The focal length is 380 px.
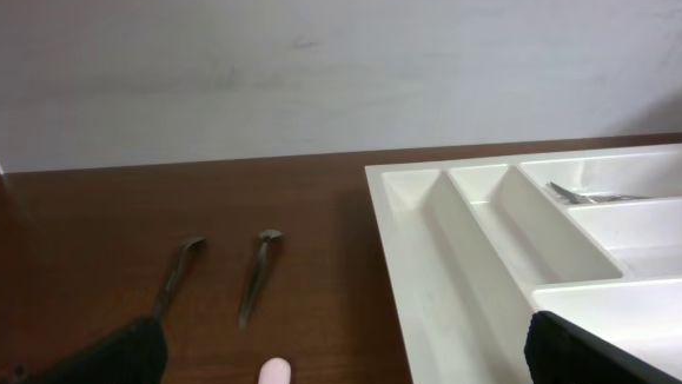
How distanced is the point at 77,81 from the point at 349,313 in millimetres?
532

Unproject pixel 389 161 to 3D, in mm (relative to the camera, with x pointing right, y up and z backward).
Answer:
(75, 46, -596)

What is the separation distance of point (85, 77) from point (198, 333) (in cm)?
45.4

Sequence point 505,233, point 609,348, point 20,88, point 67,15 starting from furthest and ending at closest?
point 20,88
point 67,15
point 505,233
point 609,348

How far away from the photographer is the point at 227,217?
0.48m

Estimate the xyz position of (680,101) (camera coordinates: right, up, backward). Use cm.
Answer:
(54.5, 14.5, -60.0)

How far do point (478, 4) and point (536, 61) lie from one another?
0.415 feet

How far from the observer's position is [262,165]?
610mm

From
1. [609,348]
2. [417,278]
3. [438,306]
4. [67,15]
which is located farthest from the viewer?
[67,15]

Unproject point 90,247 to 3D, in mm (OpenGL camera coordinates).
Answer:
(-288, -64, -440)

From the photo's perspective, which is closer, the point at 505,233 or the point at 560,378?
the point at 560,378

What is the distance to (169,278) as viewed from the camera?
38.6cm

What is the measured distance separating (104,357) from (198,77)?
56.0 cm

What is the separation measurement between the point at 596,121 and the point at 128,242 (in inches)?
27.80

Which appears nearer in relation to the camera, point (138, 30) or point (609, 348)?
point (609, 348)

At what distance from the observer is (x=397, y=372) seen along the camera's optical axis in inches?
11.00

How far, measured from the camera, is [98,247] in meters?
0.44

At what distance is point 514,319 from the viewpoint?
288mm

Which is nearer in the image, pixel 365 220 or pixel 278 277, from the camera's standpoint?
pixel 278 277

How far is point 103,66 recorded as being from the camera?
1.831ft

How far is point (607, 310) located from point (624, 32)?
0.47m

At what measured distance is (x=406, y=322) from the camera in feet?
0.84

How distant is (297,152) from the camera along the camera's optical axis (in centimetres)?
63.0
